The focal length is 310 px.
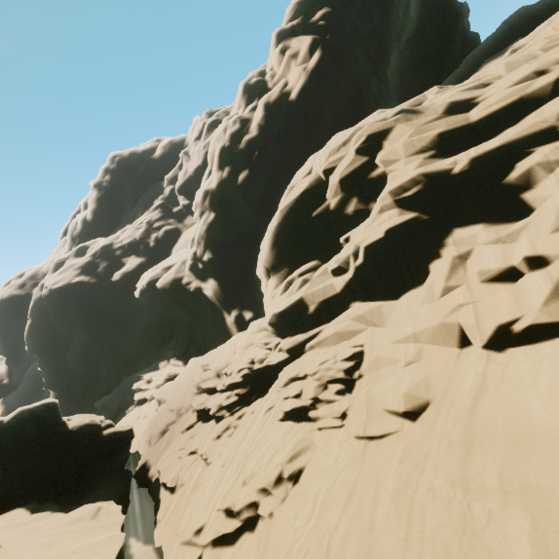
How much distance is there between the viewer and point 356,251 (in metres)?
15.4

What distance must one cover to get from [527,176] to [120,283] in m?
55.9

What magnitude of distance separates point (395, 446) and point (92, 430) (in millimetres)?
18143

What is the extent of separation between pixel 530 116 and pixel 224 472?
743 inches

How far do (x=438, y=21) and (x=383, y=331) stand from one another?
1886 inches

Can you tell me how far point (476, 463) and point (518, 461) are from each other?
0.87 meters

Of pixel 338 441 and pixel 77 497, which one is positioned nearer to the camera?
pixel 338 441

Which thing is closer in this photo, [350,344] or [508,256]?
[508,256]

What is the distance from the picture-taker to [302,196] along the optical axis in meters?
19.5

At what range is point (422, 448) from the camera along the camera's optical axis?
27.9 feet

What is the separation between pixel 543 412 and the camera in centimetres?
686

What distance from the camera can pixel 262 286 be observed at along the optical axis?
25.2m

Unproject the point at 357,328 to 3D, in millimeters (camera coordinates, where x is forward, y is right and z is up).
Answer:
(15015, 3758, -2364)

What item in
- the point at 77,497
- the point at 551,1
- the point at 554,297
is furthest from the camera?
the point at 551,1

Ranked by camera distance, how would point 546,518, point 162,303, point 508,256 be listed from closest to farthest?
point 546,518 < point 508,256 < point 162,303

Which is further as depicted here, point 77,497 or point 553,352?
point 77,497

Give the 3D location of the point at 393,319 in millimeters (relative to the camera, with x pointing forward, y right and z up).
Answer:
(13589, 4962, -1756)

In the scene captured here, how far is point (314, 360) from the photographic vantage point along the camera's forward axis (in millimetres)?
15150

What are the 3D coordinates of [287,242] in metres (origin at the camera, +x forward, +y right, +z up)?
(20.52, 0.53, 2.47)

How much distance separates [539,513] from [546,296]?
19.5ft

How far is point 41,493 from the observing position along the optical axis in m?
16.1

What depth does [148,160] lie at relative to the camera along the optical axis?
7942 centimetres

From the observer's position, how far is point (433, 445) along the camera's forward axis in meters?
8.31
